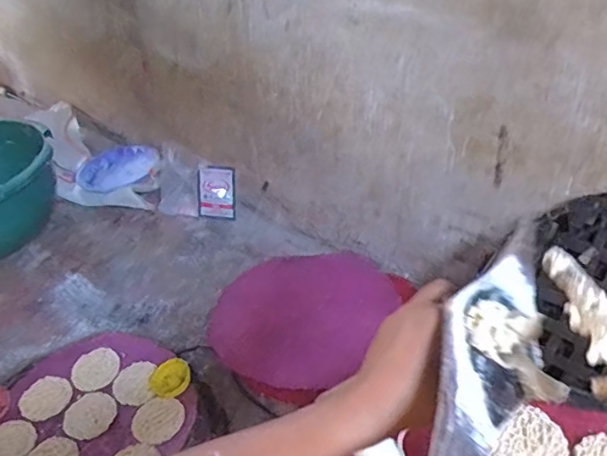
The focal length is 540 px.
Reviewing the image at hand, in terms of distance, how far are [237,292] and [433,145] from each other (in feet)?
1.545

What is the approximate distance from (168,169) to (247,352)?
2.024 feet

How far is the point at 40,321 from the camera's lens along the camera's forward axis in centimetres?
103.1

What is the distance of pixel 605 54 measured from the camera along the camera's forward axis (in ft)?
2.170

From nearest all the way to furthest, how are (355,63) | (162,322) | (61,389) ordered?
(61,389)
(355,63)
(162,322)

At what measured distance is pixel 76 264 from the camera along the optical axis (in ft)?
3.828

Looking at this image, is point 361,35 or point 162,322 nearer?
point 361,35

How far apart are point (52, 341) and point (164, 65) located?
0.691 metres

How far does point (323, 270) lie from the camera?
1094 millimetres

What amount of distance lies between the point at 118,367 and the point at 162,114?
30.09 inches

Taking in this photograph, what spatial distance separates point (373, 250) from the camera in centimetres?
108.5

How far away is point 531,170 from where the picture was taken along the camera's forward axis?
79.1 centimetres

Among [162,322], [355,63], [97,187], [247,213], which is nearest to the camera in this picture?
[355,63]

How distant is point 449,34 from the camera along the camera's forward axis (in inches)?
30.50

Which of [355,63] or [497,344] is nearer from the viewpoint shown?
[497,344]

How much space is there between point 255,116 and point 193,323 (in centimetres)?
45.7

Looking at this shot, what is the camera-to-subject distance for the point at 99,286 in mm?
1104

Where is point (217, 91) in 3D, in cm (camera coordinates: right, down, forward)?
(-19.9, -31.2, 122.0)

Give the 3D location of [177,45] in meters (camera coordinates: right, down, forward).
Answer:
(-0.290, -0.420, 1.217)

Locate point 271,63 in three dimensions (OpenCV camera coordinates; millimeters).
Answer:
(-63, -319, 1035)

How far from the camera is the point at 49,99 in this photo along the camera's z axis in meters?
2.011

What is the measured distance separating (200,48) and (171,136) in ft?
0.998

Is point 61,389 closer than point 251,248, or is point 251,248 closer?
point 61,389
